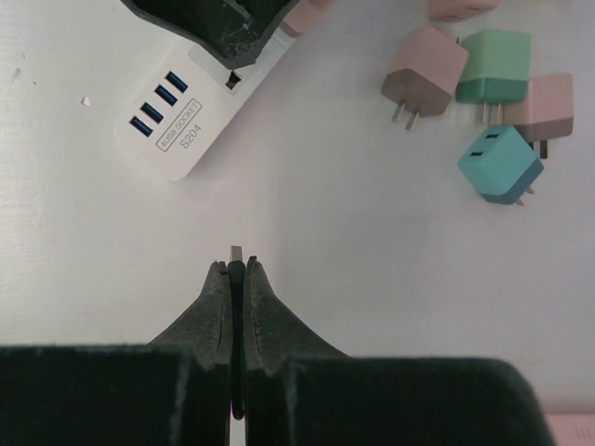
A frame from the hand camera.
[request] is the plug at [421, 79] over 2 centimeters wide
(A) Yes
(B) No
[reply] A
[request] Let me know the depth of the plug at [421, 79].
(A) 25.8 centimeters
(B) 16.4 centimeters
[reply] A
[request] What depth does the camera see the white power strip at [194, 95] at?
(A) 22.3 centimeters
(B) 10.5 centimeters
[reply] A
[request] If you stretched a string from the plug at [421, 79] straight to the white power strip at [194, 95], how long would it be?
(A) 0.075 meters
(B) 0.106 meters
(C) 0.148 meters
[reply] C
